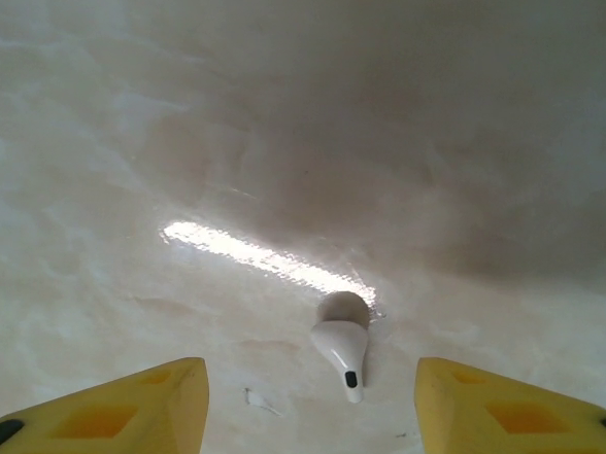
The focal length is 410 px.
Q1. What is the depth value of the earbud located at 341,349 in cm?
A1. 11.4

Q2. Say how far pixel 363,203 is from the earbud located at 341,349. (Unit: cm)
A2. 4.2

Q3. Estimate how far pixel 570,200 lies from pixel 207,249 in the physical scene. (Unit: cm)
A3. 9.8

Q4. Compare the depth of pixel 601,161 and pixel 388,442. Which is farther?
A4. pixel 388,442

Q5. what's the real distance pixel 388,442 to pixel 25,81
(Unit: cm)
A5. 16.0

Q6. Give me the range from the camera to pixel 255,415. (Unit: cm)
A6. 14.9

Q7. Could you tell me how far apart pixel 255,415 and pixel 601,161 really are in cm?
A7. 13.4

